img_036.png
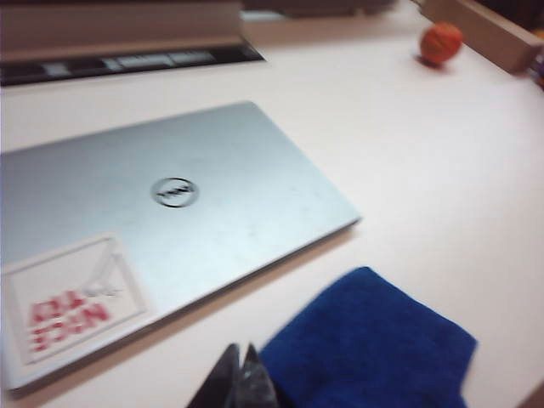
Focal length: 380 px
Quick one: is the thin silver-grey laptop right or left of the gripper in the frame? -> left
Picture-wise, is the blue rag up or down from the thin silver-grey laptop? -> down
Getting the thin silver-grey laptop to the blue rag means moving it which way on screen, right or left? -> right
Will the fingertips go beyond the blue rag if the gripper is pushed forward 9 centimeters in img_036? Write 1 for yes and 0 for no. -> 0
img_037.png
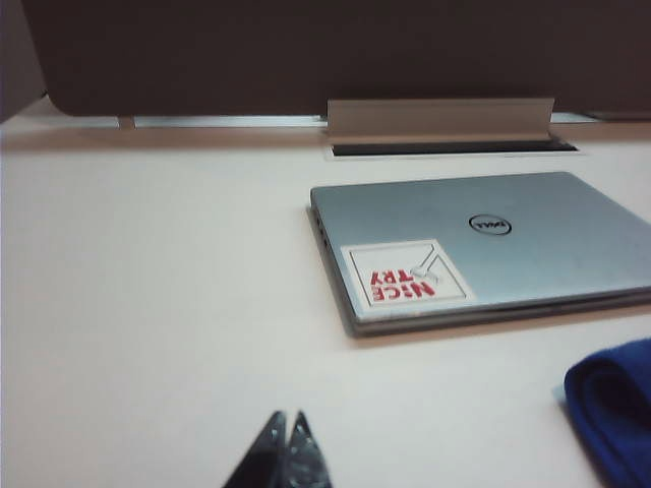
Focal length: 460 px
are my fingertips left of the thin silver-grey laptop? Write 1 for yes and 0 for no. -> 1
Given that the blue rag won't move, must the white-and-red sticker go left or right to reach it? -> right
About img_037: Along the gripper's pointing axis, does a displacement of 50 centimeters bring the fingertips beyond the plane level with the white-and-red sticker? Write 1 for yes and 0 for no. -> 1
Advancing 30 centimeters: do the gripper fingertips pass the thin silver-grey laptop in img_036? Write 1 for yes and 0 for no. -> 1
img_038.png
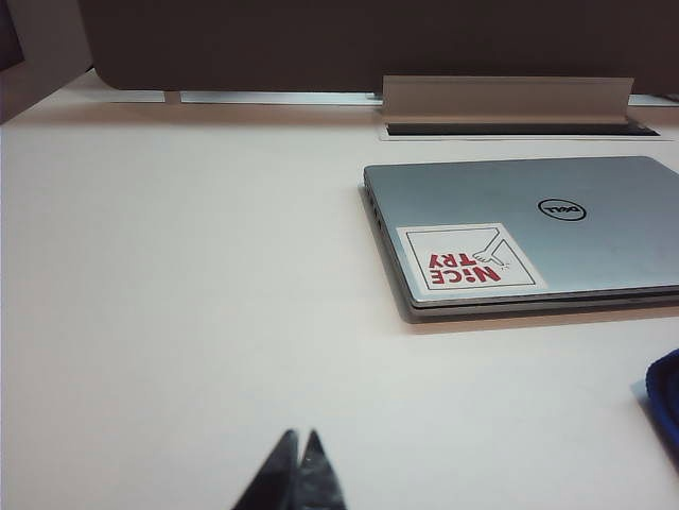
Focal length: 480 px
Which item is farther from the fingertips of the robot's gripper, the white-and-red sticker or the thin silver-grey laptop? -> the thin silver-grey laptop
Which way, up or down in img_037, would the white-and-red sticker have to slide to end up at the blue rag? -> down
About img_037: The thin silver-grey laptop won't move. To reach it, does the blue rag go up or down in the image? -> up
